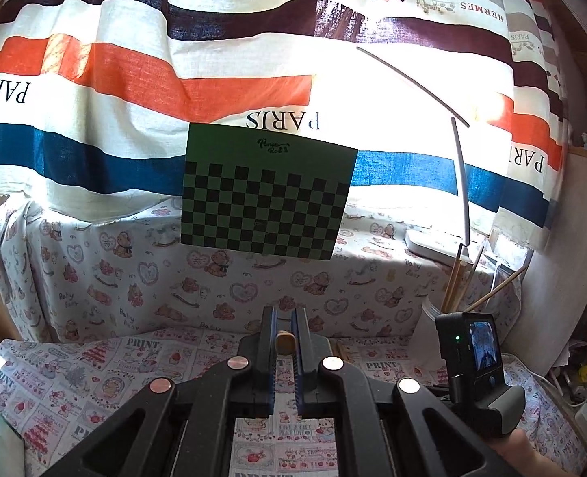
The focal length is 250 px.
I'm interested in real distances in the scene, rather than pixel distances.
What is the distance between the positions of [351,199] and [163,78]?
0.341m

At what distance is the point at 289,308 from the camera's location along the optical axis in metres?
0.337

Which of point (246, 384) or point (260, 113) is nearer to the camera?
point (246, 384)

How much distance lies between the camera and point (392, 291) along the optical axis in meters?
0.352

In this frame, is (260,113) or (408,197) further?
(408,197)

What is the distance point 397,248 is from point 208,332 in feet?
1.050

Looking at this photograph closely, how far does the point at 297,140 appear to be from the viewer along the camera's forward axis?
0.766 feet

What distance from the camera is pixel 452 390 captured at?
142mm

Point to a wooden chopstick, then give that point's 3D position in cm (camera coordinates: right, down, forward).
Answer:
(285,341), at (-0.3, 4.5, 10.2)

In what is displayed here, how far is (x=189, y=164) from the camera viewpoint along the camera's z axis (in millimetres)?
227

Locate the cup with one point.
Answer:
(432, 316)

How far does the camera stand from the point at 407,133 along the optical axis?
0.379 metres

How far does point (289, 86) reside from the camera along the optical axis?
31.8cm

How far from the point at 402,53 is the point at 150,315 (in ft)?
1.915

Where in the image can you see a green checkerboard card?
(266, 198)

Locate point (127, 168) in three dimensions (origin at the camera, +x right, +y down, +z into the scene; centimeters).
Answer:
(-20.9, -9.2, 25.8)

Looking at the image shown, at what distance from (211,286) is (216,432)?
27.7 centimetres

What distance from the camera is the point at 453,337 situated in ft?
0.540

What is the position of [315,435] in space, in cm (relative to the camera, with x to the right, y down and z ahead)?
(2.7, 20.8, 20.4)

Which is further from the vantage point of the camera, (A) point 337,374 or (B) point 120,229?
(B) point 120,229
